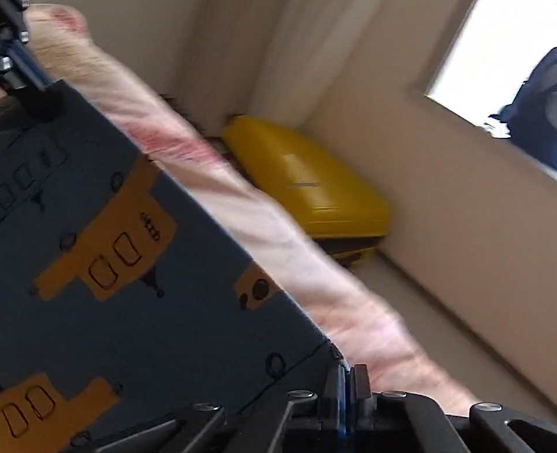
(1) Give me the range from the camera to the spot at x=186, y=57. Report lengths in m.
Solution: 2.180 meters
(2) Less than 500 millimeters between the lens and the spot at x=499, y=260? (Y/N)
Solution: N
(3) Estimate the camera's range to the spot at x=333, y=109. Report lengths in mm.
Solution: 1679 millimeters
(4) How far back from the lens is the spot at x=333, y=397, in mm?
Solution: 99 millimeters
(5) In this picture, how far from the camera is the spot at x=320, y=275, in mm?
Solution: 316 millimeters
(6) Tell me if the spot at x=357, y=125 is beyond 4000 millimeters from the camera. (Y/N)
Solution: N
